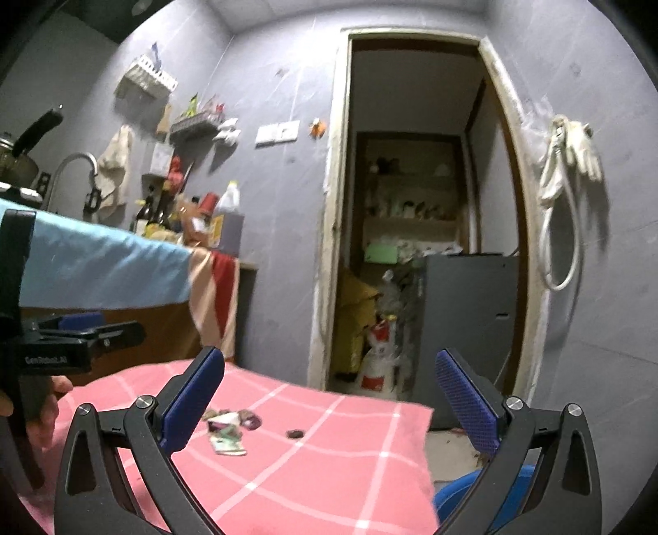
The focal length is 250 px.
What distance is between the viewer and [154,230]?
690 mm

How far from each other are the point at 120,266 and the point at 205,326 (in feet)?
0.937

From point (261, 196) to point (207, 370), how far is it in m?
0.833

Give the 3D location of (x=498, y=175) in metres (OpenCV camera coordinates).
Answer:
(1.052, -0.606, 1.201)

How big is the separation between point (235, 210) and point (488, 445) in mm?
761

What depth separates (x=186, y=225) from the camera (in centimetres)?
70.7

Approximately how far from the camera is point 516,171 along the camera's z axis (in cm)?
69.4

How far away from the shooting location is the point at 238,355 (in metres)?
0.822

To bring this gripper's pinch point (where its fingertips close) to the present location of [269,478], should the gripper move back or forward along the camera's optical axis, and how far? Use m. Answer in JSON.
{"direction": "forward", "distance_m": 0.055}

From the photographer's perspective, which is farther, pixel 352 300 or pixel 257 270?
pixel 352 300

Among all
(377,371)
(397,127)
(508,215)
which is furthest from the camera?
(397,127)

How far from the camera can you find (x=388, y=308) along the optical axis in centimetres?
166.1

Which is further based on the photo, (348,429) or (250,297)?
(250,297)

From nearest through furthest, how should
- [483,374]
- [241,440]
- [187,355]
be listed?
[241,440]
[187,355]
[483,374]

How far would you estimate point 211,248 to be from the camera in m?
0.690

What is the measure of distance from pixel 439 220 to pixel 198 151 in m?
1.763

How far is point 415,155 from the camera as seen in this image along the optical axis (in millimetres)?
1978

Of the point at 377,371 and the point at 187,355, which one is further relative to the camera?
the point at 377,371

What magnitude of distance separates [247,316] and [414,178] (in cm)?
179.1

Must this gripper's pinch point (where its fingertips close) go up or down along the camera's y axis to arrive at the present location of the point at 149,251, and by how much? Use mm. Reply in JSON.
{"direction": "up", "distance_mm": 80}

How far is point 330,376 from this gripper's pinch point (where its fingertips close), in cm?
78.6

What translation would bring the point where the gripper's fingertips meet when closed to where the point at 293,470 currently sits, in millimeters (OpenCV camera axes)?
(-36, 168, 75)

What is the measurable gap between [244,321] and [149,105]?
40.82 inches

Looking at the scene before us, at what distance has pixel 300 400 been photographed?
1.288ft

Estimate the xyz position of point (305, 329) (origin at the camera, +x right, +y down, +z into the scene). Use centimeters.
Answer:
(-6.4, 16.9, 77.6)

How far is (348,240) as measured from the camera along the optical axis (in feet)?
6.576

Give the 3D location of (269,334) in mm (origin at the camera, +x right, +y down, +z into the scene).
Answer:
(-188, 197, 802)
